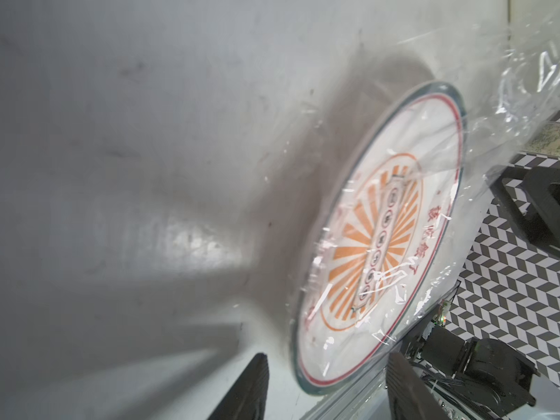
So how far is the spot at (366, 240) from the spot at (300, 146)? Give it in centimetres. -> 7.0
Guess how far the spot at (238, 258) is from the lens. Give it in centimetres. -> 8.4
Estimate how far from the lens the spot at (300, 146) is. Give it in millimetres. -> 81
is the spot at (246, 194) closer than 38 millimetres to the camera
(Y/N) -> N
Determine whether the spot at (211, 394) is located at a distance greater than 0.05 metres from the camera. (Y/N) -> Y
